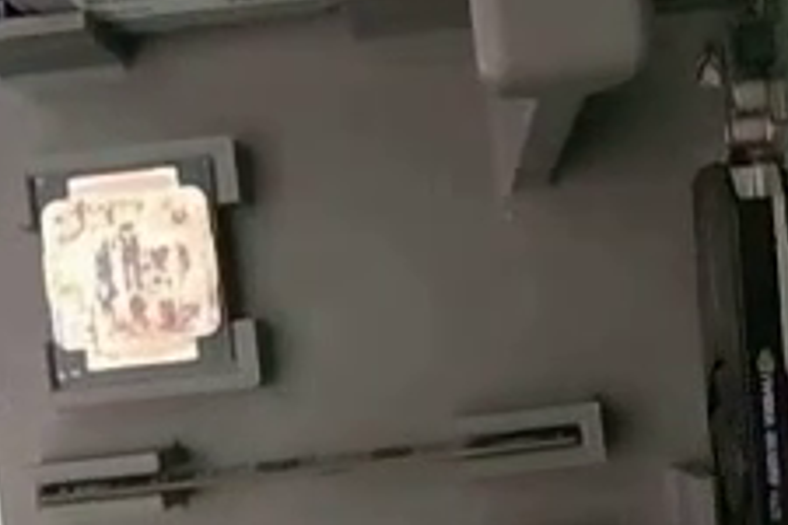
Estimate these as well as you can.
**In the real world, how wide is the processor chip at x=127, y=243? Roughly is fine. Reply in plain English.**
I'd say 43 millimetres.

**distance from camera to the processor chip at x=127, y=243? Roughly is fine. Reply in plain English.**
It's about 350 millimetres away.

